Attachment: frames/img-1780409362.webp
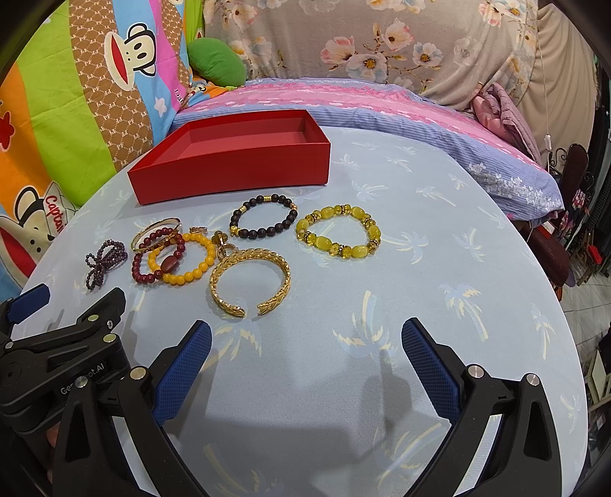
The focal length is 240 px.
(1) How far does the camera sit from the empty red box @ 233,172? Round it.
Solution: The camera is 24 centimeters from the empty red box @ 233,172.
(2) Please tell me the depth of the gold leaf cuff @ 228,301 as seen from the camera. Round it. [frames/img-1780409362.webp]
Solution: It's about 16 centimeters away.
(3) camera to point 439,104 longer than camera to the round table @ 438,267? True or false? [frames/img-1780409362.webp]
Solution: true
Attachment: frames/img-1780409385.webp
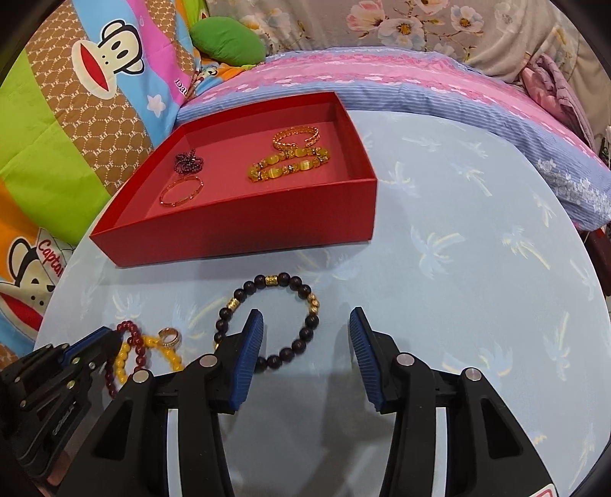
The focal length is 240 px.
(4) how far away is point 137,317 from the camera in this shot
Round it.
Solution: It's about 15 centimeters away.
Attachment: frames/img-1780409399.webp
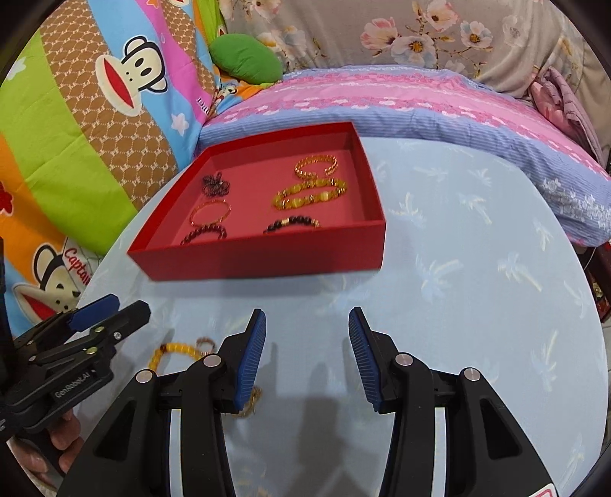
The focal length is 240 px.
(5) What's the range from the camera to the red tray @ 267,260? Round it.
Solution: About 18 centimeters.
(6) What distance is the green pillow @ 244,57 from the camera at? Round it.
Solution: About 65 centimeters from the camera.
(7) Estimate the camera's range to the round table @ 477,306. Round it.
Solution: About 15 centimeters from the camera.
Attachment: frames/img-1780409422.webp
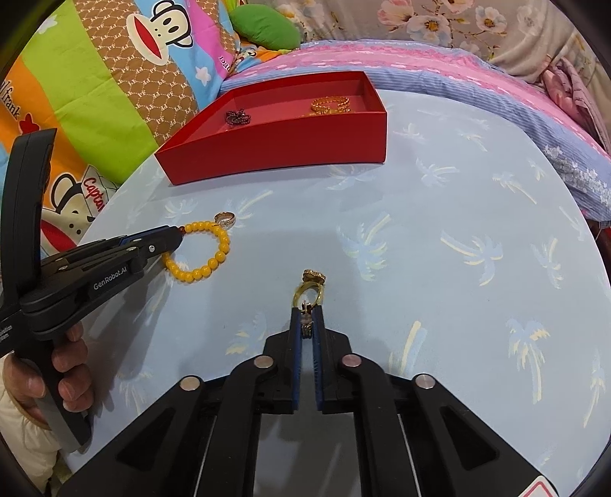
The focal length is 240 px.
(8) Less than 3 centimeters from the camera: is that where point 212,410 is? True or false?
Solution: false
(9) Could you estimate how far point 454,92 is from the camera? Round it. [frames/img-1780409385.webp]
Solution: Estimated at 33 centimeters.
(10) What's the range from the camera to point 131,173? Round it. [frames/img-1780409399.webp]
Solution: 33 centimeters, roughly.
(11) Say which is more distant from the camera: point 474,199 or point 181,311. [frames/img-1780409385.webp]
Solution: My answer is point 474,199.
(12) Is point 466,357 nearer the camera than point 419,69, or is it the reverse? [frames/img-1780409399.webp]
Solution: Point 466,357, by the look of it.
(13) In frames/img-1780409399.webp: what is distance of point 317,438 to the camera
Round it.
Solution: I'd estimate 12 centimeters.
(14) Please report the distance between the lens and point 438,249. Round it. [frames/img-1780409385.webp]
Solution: 15 centimeters or so.
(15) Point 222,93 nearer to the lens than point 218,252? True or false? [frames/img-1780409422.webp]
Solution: false
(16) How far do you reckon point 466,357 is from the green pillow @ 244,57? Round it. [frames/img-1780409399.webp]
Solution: Somewhere around 105 centimeters.
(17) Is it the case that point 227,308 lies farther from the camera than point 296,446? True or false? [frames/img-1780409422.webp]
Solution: true
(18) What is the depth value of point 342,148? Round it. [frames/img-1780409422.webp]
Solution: 19 centimeters.
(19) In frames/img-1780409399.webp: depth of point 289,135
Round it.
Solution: About 33 centimeters.
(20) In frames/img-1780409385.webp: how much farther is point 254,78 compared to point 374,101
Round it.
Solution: It's 16 centimeters deeper.
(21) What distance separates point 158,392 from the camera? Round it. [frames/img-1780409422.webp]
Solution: That's 11 centimeters.
